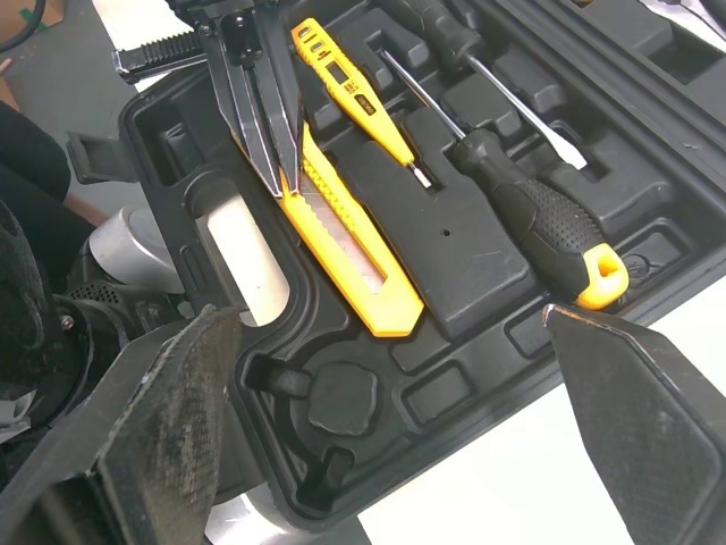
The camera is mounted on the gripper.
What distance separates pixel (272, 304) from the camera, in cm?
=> 19.4 centimeters
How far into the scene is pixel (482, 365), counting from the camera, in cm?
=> 15.9 centimeters
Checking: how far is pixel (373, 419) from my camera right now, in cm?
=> 15.7 centimeters
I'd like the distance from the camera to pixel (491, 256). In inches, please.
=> 6.6 inches
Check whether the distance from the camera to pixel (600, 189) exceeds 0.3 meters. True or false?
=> false
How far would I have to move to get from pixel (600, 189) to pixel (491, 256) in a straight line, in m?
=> 0.047 meters
